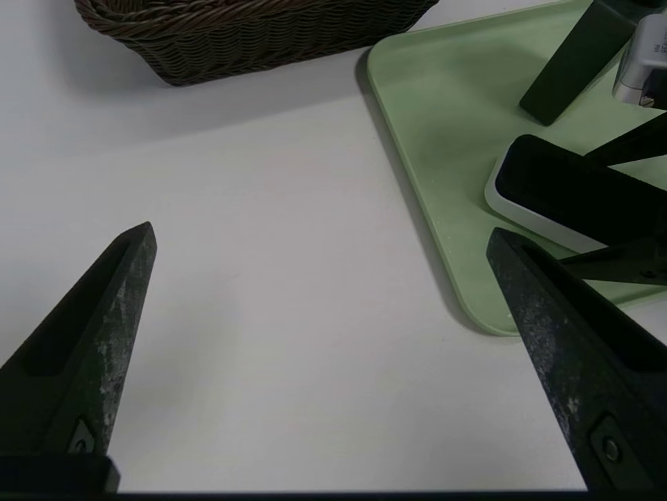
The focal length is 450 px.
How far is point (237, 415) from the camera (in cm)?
29.1
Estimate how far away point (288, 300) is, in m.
0.32
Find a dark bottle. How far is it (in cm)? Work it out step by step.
Position in the image: (572, 65)
Edge pixels: (572, 28), (608, 64)
Apparent size = √((608 − 572)² + (64 − 28)²) = 51 px
Actual size ≈ 3.4 cm
Depth = focal length × actual size ÷ apparent size = 450 × 3.4 ÷ 51 = 30.0 cm
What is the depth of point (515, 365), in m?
0.30
